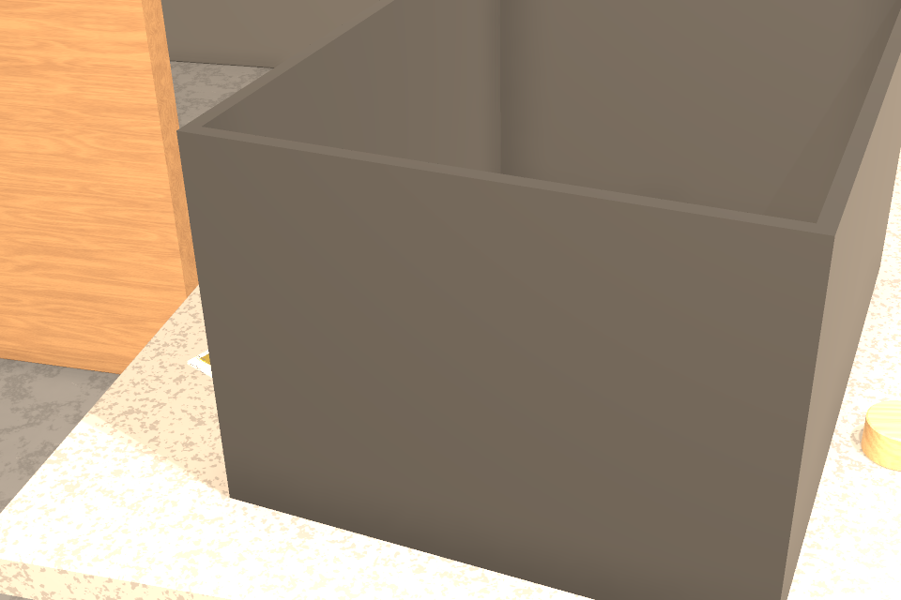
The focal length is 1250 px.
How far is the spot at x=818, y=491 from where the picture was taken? 0.686 meters
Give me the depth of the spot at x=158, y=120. 1.751 meters
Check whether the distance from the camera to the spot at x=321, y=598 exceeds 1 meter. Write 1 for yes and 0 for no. 0
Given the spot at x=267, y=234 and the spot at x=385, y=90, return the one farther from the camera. the spot at x=385, y=90
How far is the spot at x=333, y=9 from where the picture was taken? 3.116 meters
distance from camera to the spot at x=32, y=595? 0.667 meters
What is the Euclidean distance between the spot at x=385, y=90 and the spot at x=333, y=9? 2.441 meters
